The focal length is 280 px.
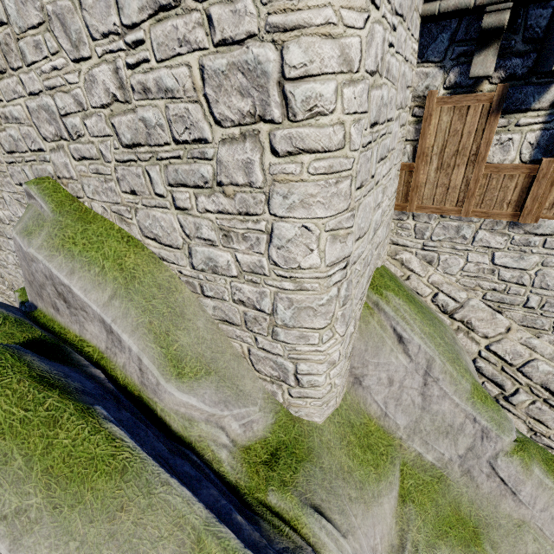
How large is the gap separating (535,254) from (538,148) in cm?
194

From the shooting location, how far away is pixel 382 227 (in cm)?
522

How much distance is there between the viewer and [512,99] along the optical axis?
14.9ft

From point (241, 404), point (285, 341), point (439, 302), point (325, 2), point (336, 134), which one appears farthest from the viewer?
point (439, 302)

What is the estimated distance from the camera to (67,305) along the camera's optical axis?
4.34 meters

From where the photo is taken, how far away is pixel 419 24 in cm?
435

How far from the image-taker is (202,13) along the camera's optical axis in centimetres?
231

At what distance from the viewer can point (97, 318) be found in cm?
411

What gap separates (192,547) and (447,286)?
21.4ft

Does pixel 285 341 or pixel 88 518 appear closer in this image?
pixel 88 518

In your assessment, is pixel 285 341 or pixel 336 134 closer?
pixel 336 134

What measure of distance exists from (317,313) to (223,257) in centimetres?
142

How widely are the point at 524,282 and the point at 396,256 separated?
2.50 meters

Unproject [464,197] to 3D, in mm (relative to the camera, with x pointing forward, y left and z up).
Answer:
(5484, -3711, 1568)

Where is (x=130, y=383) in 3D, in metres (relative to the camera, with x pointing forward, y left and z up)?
(4.11, 2.18, -1.59)

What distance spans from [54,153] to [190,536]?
5.48 m

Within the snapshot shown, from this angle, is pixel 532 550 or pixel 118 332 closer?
pixel 118 332

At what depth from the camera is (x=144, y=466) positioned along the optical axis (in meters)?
2.80

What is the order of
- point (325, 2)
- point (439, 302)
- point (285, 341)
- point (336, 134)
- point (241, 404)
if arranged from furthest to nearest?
point (439, 302) → point (241, 404) → point (285, 341) → point (336, 134) → point (325, 2)

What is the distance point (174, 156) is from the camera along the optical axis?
322cm

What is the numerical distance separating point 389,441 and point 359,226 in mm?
4122

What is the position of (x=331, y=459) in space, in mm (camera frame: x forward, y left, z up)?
(4590, -896, -3019)

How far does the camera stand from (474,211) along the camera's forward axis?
5.50 metres
